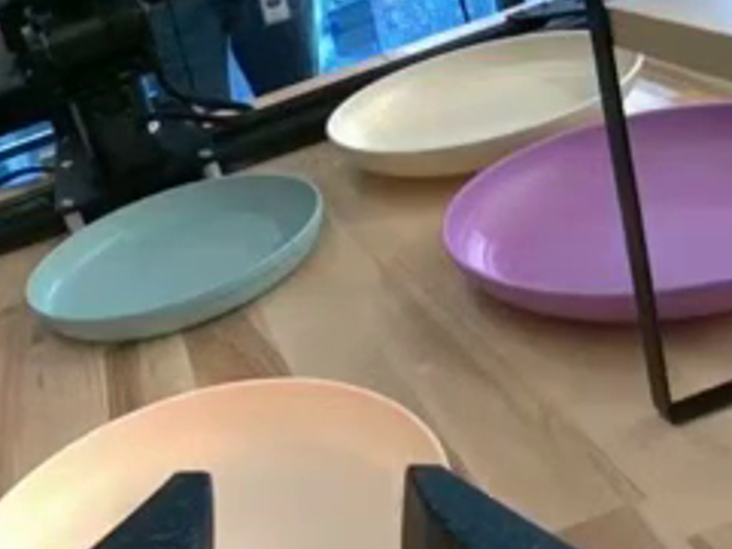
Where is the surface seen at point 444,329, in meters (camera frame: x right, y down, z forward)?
(0.034, 0.026, 0.460)

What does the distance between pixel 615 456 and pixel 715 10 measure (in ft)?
0.504

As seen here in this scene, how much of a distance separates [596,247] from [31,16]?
16.05 inches

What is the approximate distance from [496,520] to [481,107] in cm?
63.3

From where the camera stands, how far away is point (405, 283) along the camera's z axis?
509mm

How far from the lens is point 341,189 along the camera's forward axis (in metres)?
0.651

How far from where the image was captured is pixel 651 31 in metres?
0.292

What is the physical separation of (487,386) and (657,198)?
16.0cm

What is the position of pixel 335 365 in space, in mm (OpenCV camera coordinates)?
(-15, 42, 454)

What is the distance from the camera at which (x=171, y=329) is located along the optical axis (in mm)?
519

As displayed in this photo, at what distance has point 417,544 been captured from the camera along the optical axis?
97 mm

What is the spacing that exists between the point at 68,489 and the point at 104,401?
3.28 inches

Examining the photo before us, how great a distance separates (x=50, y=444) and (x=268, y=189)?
0.253m

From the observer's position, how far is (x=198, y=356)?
1.609 feet

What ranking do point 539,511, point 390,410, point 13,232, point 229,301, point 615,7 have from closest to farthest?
point 615,7 < point 539,511 < point 390,410 < point 229,301 < point 13,232

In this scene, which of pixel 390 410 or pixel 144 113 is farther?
pixel 144 113

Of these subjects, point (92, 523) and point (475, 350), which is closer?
point (92, 523)

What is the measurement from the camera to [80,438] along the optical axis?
44.6cm

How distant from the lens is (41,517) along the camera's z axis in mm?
379

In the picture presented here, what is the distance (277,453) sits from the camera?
40.0 centimetres

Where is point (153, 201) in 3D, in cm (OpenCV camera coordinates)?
(-14.7, -5.0, 66.6)

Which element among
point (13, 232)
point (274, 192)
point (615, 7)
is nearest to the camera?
point (615, 7)
